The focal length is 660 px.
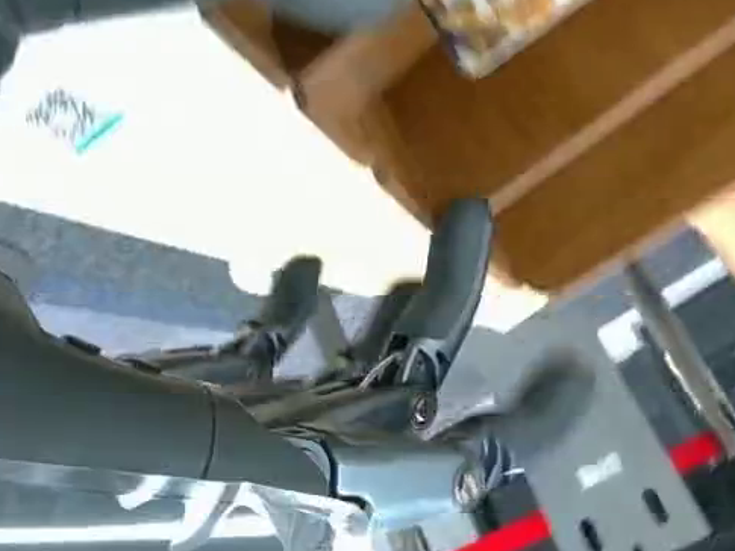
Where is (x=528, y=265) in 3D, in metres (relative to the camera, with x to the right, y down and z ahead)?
(0.046, -0.003, 0.186)

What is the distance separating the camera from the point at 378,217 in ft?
1.133

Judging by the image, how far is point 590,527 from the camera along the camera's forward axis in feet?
3.040

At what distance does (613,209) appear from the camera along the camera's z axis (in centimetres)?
17.6

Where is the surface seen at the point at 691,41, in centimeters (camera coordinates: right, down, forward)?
(7.6, -5.5, 14.6)

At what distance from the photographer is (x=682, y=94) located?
6.75 inches

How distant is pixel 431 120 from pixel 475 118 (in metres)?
0.014

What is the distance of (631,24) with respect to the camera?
157 millimetres

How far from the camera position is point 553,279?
18.1 centimetres

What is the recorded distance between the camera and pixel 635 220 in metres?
0.171

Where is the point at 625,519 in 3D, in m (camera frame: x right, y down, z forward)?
(0.361, 0.343, 0.901)

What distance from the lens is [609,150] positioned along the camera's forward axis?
180 millimetres

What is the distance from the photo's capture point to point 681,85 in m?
0.172
